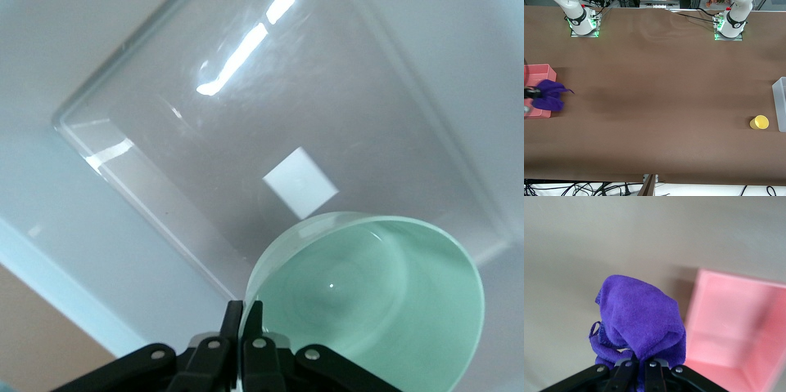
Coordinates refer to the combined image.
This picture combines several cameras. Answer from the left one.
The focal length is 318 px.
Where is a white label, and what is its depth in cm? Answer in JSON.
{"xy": [300, 182], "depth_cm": 23.7}
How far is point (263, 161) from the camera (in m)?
0.23
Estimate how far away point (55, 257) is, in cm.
22.8
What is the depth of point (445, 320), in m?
0.18
